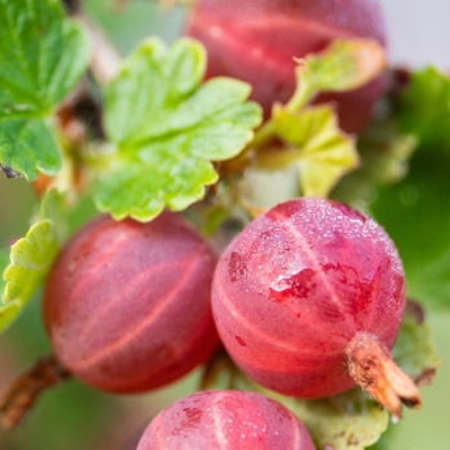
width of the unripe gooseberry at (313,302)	16 mm
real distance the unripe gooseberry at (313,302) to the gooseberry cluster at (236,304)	7 mm
